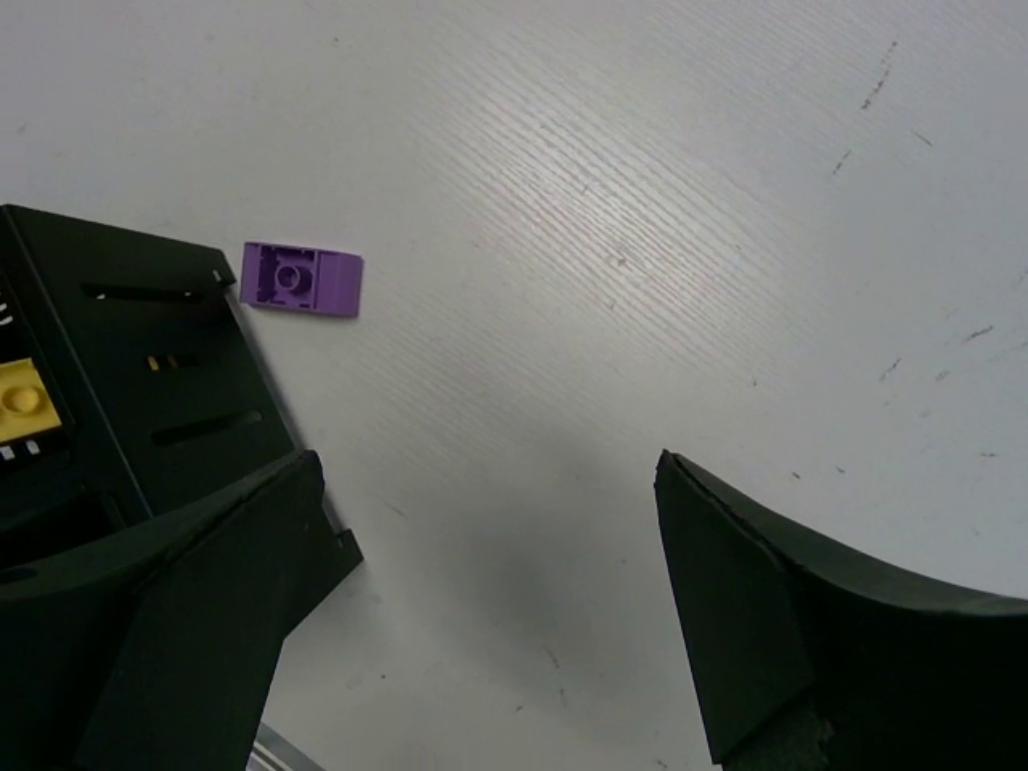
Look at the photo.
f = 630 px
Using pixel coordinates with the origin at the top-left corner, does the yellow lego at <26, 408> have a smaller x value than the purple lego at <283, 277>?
yes
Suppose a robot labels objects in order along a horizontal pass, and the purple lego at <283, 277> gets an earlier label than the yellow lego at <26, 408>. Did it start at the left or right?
right
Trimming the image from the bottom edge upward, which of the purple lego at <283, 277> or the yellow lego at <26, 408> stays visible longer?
the purple lego
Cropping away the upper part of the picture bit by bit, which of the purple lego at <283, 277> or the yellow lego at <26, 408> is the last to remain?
the yellow lego
